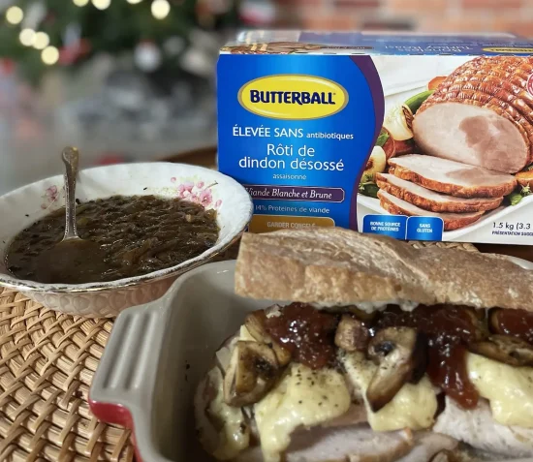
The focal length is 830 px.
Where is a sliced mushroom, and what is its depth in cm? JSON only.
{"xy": [395, 363], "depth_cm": 39.7}
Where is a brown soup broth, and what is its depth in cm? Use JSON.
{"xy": [122, 234], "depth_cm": 52.2}
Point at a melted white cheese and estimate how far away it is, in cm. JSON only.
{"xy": [400, 406], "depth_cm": 39.9}
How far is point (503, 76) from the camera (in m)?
0.509
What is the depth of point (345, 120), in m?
0.526
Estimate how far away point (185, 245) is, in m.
0.510
